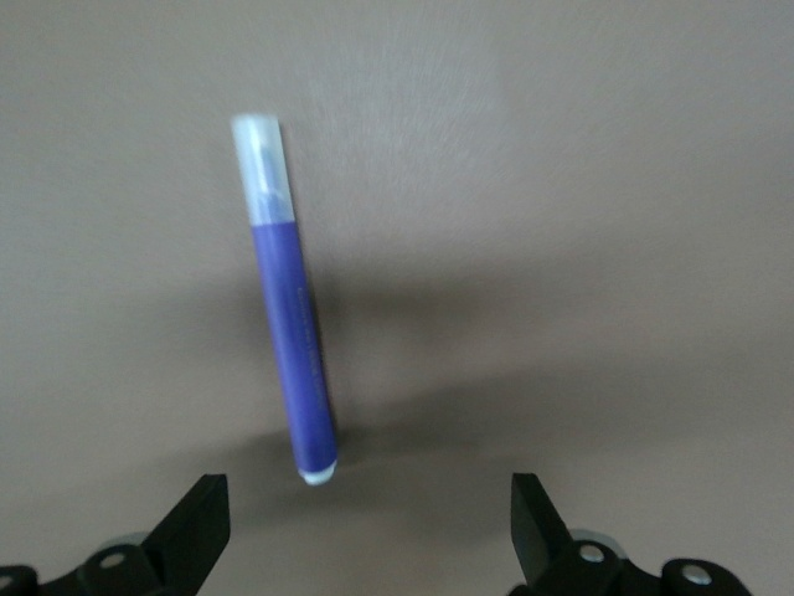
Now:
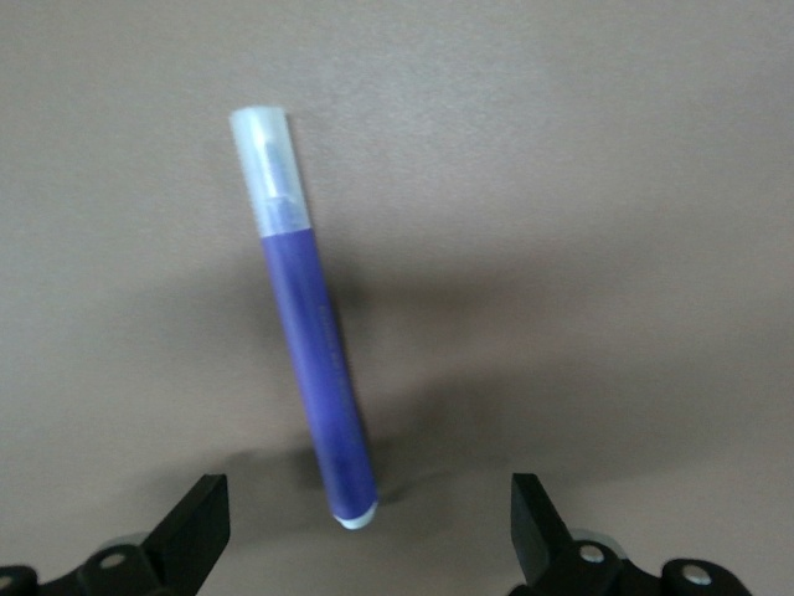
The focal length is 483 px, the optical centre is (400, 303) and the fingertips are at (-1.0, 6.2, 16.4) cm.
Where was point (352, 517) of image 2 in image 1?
[314, 471]
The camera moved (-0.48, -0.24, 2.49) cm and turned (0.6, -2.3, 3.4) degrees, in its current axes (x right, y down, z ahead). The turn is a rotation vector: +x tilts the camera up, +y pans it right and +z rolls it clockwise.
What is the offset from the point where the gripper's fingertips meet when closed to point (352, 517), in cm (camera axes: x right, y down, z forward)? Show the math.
In image 1: (314, 471)
Lens distortion: small
Corrected for the turn = (314, 471) rotated by (-0.6, 2.3, -3.4) degrees = (344, 480)
Shift in y = 480 - 517 = -37 px
Pixels from centre = 480 - 303 = 177 px
Depth = (focal length · move down - pixels from centre · move ahead) / shift = (483 · (-0.24) - 177 · 2.49) / (-37) = (-115.92 - 440.73) / (-37) = -556.65 / (-37) = 15.0 cm
Right of the camera = (x - centre x) · depth / focal length = (352 - 400) · 15.0 / 483 = -1.5 cm
Down from the camera = (y - centre y) · depth / focal length = (517 - 303) · 15.0 / 483 = 6.6 cm
Offset = (right, down, depth) - fingertips = (-1.5, 6.6, 15.0) - (-1.0, 6.2, 16.4) = (-0.5, 0.4, -1.4) cm
If I closed now, would that point be between the fingertips? yes
